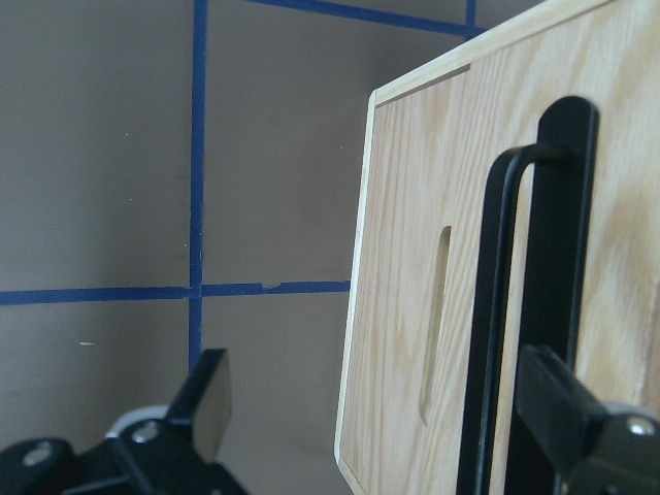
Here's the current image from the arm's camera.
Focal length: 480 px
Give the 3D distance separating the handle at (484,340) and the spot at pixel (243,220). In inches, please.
9.9 inches

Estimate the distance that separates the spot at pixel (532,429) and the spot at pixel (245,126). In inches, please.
12.7 inches

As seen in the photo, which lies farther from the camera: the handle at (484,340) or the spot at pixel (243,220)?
The spot at pixel (243,220)

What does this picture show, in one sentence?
It shows a gripper's view of a light wooden panel with a black handle, next to a grey-brown surface crossed by blue tape lines.

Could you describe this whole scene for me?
A pale wooden panel with a tall black handle and narrow slots cut into it stands on the right. Beside it is a plain grey-brown surface marked with crossing lines of blue tape. Dark gripper fingers poke into view at the lower left and lower right.

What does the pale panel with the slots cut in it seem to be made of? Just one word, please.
Wood

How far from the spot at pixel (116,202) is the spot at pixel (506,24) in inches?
11.6 inches

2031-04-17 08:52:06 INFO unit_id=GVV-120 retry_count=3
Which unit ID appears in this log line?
GVV-120

